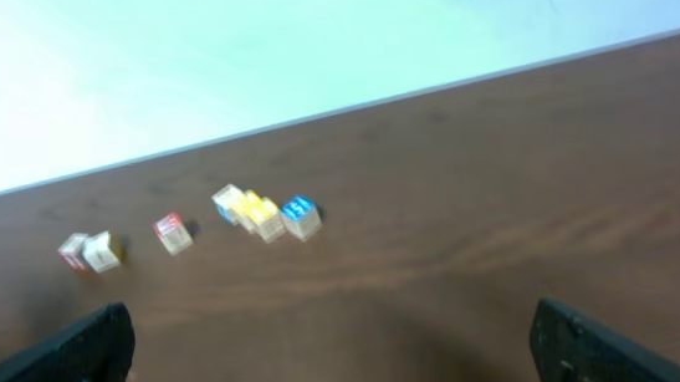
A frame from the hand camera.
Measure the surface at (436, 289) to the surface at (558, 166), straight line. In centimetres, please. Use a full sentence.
A string stretched from the surface at (436, 289) to the surface at (558, 166) would measure 19.9 centimetres.
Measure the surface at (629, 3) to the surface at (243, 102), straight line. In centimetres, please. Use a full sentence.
A string stretched from the surface at (629, 3) to the surface at (243, 102) would measure 56.2 centimetres.
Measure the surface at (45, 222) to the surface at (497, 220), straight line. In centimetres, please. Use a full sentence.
A string stretched from the surface at (45, 222) to the surface at (497, 220) would measure 64.4 centimetres.
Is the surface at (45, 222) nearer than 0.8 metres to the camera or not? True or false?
true
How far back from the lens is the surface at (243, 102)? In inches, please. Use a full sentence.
In this image, the depth of the surface at (243, 102) is roughly 24.7 inches.
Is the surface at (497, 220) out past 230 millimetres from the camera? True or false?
true
